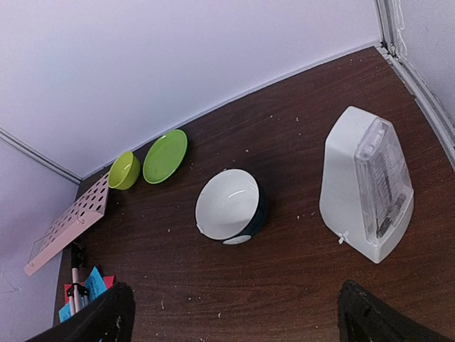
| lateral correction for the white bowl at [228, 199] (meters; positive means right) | -0.007 |
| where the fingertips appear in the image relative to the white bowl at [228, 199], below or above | below |
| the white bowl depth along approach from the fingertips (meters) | 0.282 |
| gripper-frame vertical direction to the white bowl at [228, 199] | down |
